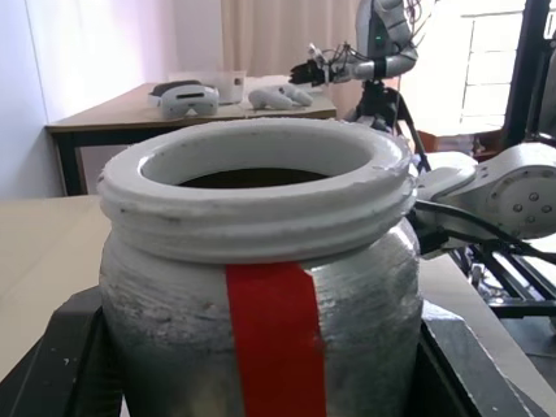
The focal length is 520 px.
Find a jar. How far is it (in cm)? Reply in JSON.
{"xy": [261, 299], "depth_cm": 5.9}
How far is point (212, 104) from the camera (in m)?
1.068
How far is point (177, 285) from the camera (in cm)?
6.2
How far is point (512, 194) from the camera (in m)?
0.318
